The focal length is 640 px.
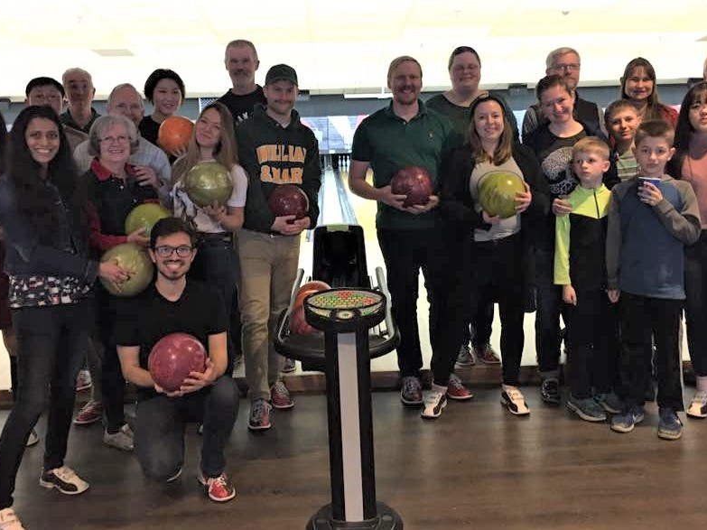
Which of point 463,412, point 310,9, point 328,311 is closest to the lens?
point 328,311

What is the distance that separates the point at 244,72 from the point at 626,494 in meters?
1.83

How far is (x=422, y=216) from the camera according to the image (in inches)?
83.4

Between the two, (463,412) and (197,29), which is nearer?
(463,412)

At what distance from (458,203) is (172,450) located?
109cm

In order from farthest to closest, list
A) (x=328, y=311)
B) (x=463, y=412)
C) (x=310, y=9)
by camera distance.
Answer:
(x=310, y=9), (x=463, y=412), (x=328, y=311)

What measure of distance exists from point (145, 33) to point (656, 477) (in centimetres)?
525

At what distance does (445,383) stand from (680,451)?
0.72m

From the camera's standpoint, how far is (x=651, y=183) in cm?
183

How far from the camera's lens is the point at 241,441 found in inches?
79.6

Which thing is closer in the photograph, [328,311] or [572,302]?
[328,311]

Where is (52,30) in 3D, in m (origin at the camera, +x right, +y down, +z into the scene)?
(-2.46, -1.92, 5.30)

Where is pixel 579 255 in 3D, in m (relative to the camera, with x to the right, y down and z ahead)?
(0.69, -0.03, 1.98)

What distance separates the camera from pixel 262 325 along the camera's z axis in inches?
81.9

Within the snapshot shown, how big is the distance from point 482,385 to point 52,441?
1.46 metres

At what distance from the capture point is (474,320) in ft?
8.39

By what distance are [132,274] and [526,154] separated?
4.00 feet

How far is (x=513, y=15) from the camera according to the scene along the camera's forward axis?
17.5ft

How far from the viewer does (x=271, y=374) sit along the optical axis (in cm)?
230

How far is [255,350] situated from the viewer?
209cm

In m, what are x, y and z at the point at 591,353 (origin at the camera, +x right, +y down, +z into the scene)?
(0.77, 0.29, 2.08)

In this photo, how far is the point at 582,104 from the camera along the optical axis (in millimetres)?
2182

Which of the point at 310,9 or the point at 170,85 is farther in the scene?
the point at 310,9
